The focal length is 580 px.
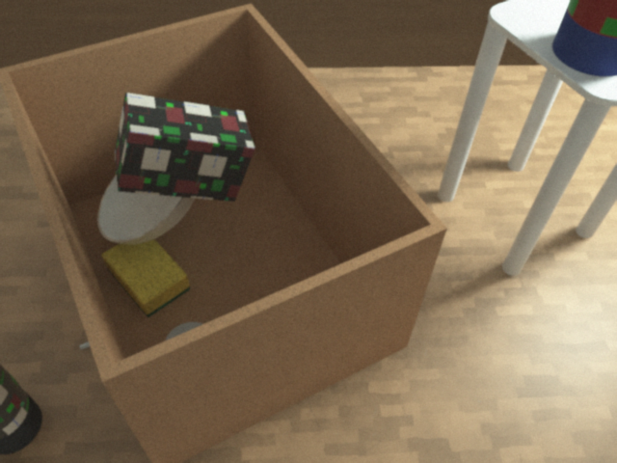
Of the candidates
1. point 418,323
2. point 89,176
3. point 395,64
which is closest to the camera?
point 418,323

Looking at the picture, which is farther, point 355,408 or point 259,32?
point 259,32

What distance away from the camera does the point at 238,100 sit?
80.0cm

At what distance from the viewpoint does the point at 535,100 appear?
2.497 ft

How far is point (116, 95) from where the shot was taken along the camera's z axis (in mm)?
700

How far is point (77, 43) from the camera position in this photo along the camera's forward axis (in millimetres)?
2155

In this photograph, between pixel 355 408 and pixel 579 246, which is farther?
pixel 579 246

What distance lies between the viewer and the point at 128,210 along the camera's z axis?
29.31 inches

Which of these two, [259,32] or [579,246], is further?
[579,246]

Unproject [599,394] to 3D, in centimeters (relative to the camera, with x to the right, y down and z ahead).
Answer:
(32.2, 18.0, 63.9)

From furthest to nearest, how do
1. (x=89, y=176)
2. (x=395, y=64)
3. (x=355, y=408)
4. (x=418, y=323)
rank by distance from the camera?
(x=395, y=64)
(x=89, y=176)
(x=418, y=323)
(x=355, y=408)

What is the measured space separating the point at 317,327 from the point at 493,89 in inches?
25.14

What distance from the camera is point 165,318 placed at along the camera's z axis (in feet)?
2.234

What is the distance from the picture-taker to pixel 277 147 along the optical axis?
79.3 centimetres

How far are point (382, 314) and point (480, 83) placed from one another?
29.1 centimetres

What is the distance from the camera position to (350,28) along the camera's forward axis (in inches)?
89.07

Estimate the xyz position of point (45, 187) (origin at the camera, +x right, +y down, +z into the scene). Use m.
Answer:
(-0.235, -0.039, 0.515)

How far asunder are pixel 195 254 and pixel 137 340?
0.134 metres

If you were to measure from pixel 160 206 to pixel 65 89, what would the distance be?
0.174 m

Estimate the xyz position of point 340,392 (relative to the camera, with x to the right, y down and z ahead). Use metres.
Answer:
(0.035, 0.176, 0.633)

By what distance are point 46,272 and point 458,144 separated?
0.541m

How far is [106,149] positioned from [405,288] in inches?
17.29

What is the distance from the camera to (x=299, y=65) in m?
0.636
